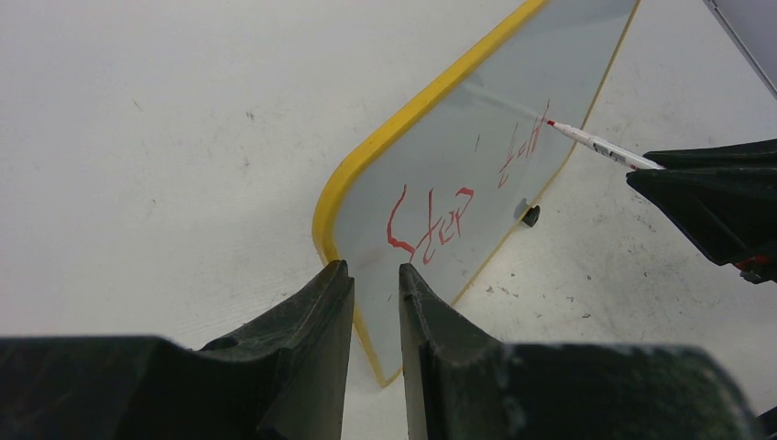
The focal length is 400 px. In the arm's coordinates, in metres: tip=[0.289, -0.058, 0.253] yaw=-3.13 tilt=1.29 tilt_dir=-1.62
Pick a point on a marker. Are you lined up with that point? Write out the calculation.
Marker: at (627, 158)
Where the gripper would land if lowered vertically: (329, 343)
Gap right in the picture ~ 0.192 m
Gap up in the picture ~ 0.113 m
Picture right, in the arm's axes = (cos(yaw), sin(yaw)) = (cos(-3.13), sin(-3.13)) = (-1.000, -0.012)
Picture up, in the arm's axes = (-sin(yaw), cos(yaw)) = (0.012, -1.000)
Move = gap right * picture right + gap up * picture up = 0.192 * (-1.000, -0.012) + 0.113 * (0.012, -1.000) = (-0.191, -0.115) m
New position = tip + move = (0.289, -0.058) + (-0.191, -0.115) = (0.098, -0.173) m
Distance to move = sqrt((-0.191)**2 + (-0.115)**2) = 0.223 m
Lined up (within 0.02 m)? 0.223 >= 0.02, so no
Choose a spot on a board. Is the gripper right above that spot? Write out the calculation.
Board: at (430, 192)
Where the gripper would land if lowered vertically: (329, 343)
Gap right in the picture ~ 0.031 m
Gap up in the picture ~ 0.046 m
Picture right, in the arm's axes = (cos(yaw), sin(yaw)) = (cos(-3.13), sin(-3.13)) = (-1.000, -0.012)
Picture up, in the arm's axes = (-sin(yaw), cos(yaw)) = (0.012, -1.000)
Move = gap right * picture right + gap up * picture up = 0.031 * (-1.000, -0.012) + 0.046 * (0.012, -1.000) = (-0.030, -0.046) m
New position = tip + move = (0.289, -0.058) + (-0.030, -0.046) = (0.259, -0.104) m
Distance to move = sqrt((-0.030)**2 + (-0.046)**2) = 0.055 m
Lined up (within 0.02 m)? 0.055 >= 0.02, so no
